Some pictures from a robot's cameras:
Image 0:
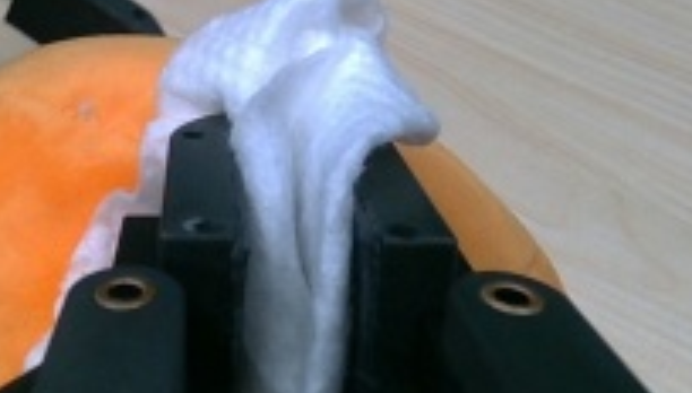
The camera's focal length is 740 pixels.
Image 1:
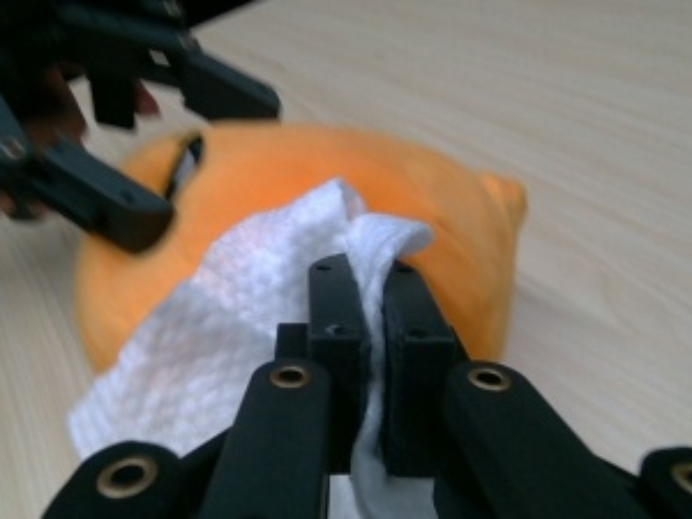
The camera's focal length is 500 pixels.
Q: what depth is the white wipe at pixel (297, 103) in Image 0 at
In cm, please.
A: 9.0 cm
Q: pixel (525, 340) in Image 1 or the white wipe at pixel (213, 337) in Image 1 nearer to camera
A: The white wipe at pixel (213, 337) in Image 1
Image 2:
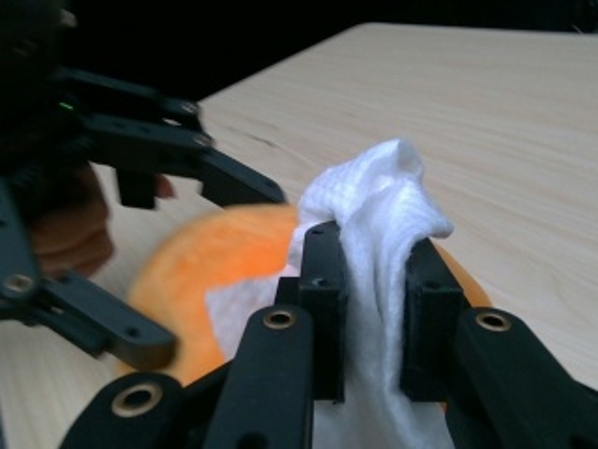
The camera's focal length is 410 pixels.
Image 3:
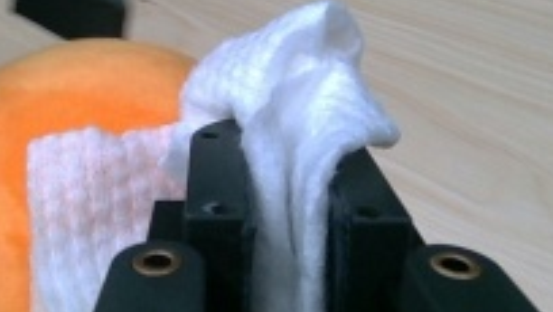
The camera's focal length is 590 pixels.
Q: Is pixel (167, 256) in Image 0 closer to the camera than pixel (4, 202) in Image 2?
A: Yes
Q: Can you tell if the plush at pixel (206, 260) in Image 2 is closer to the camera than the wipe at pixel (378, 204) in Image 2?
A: No
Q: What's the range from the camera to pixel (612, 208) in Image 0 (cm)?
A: 22.6 cm
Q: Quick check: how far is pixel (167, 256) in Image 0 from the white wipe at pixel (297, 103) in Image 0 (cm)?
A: 2.8 cm
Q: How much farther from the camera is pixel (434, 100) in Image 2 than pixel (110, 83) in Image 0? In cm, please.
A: 27.2 cm
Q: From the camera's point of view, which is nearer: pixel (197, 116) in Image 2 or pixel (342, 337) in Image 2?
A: Pixel (342, 337) in Image 2
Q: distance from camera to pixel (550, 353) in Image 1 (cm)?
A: 19.0 cm
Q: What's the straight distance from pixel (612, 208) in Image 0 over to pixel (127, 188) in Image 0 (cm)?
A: 16.2 cm
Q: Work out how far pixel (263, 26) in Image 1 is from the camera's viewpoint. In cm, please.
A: 48.6 cm
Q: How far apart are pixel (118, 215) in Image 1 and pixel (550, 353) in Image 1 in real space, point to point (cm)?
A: 15.5 cm
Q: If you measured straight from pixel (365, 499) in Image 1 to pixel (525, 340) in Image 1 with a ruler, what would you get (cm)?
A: 13.3 cm
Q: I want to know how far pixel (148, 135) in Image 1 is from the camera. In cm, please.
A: 36.3 cm
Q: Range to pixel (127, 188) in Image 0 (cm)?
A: 10.2 cm
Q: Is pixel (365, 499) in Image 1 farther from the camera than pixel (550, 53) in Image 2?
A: No
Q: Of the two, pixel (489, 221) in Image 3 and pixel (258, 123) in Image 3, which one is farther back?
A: Pixel (489, 221) in Image 3
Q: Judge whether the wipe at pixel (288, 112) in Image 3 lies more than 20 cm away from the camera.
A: No
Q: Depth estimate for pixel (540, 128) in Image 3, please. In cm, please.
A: 24.4 cm
